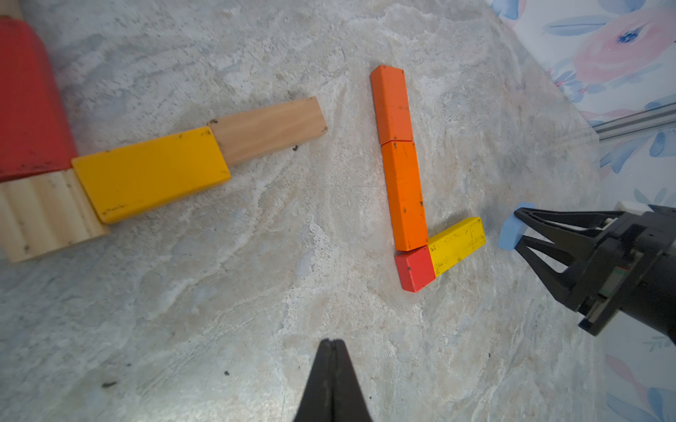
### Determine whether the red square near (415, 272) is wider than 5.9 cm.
No.

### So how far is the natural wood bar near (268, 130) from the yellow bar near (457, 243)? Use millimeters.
201

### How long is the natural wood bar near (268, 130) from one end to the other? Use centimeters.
7.3

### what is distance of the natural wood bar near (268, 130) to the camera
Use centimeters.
14.9

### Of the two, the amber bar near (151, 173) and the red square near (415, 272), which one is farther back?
red square

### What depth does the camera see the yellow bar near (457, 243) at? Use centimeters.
23.5

